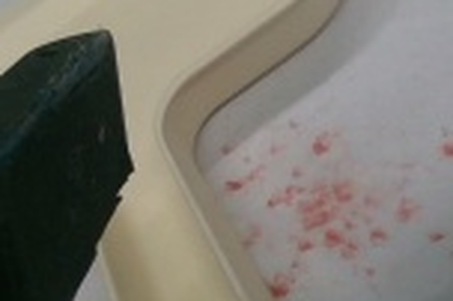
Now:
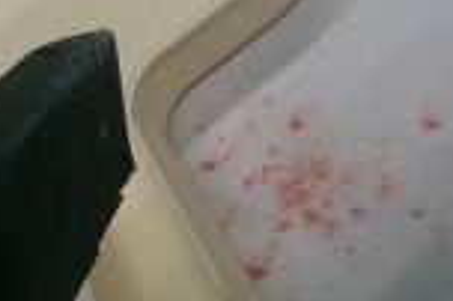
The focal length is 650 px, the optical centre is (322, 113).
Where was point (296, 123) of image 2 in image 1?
[319, 147]
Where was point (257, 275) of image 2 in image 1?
[279, 293]
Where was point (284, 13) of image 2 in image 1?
[311, 40]
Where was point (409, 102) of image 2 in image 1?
[431, 129]
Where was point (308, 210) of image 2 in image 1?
[329, 231]
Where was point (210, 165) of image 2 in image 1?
[234, 185]
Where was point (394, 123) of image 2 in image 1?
[416, 149]
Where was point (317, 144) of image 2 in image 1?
[339, 167]
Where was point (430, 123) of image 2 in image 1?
[451, 150]
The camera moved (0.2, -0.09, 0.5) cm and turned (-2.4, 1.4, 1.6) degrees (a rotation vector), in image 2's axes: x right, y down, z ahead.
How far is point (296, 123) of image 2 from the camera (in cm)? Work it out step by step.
Same point in image 1: (319, 147)
Lens distortion: small
Corrected for the turn = (319, 147) rotated by (2.4, -1.4, -1.6) degrees = (304, 120)
Parallax in x = 304 - 296 = 8 px, too small to triangulate
Depth by eye ≈ 15.8 cm
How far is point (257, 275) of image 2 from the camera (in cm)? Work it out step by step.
Same point in image 1: (279, 293)
Lens distortion: small
Corrected for the turn = (279, 293) rotated by (2.4, -1.4, -1.6) degrees = (268, 266)
Parallax in x = 268 - 257 = 11 px
Pixels from centre = 268 - 322 = -54 px
Depth = (focal length × move right - pixels from centre × move ahead) / parallax = (650 × 0.2 - (-54) × 0.5) / 11 = (130 - (-27)) / 11 = 157 / 11 = 14.3 cm
